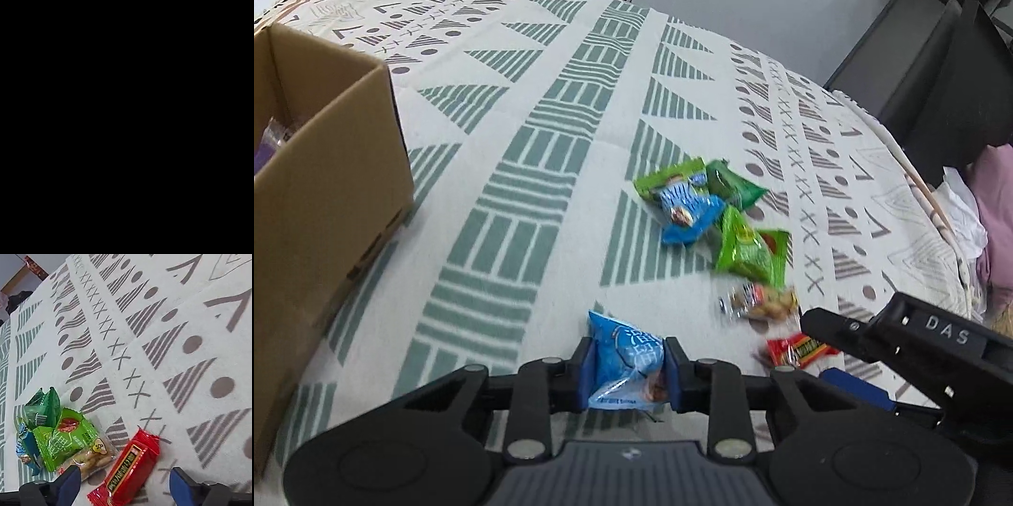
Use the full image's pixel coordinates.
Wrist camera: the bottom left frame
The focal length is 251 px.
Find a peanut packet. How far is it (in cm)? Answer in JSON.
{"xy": [94, 457], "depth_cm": 18.7}
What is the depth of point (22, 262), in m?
2.057
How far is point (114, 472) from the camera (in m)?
0.169
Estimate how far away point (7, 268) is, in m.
2.043
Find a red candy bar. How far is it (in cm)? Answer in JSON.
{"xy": [129, 475], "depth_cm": 16.2}
